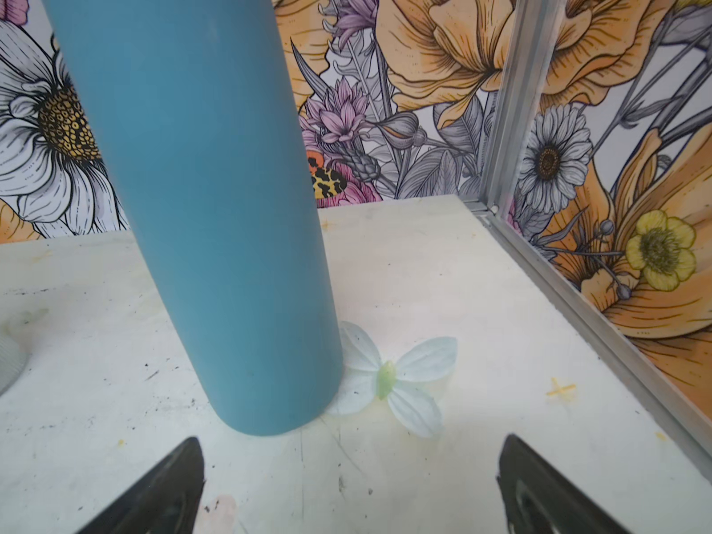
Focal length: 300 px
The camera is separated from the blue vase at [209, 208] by 12.4 centimetres.
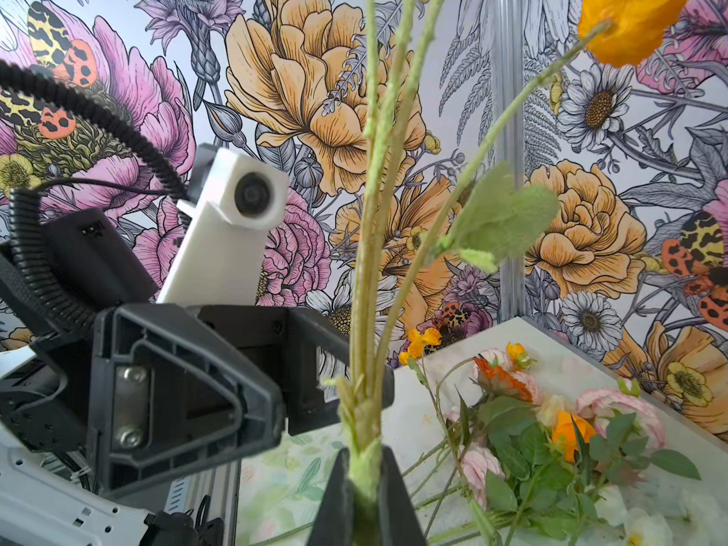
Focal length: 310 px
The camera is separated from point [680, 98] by 39.2 centimetres.
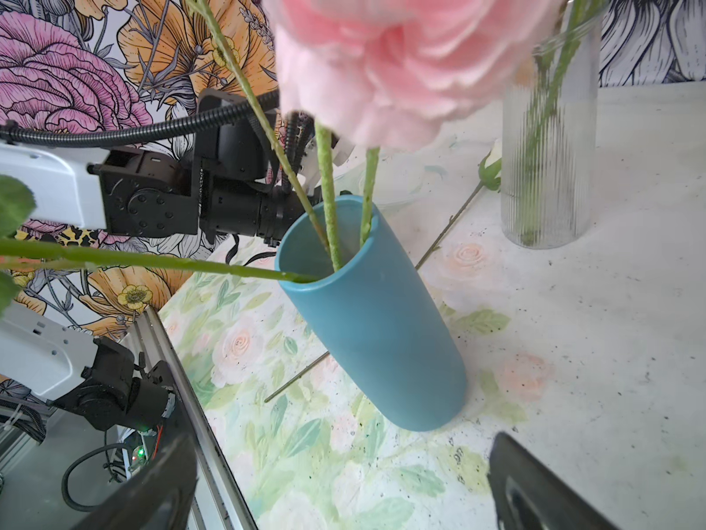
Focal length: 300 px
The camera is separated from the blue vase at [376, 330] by 17.8 centimetres.
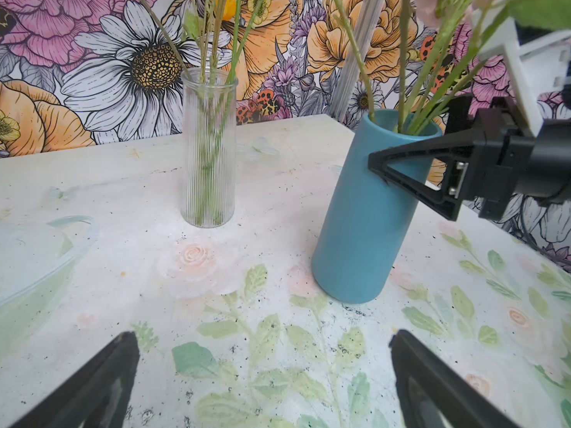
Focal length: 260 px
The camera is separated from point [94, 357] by 7.7 centimetres.
